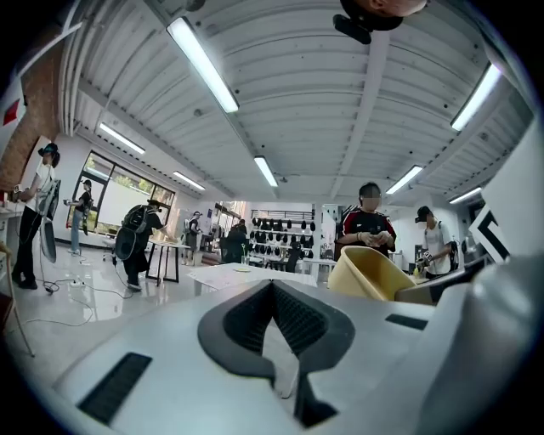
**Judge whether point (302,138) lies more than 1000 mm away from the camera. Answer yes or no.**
yes

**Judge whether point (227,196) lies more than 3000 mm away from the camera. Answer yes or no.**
yes

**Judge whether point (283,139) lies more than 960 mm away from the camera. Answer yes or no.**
yes

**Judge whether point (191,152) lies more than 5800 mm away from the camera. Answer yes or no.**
no

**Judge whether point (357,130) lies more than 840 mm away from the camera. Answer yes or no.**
yes

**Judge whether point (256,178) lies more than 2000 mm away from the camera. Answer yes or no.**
yes

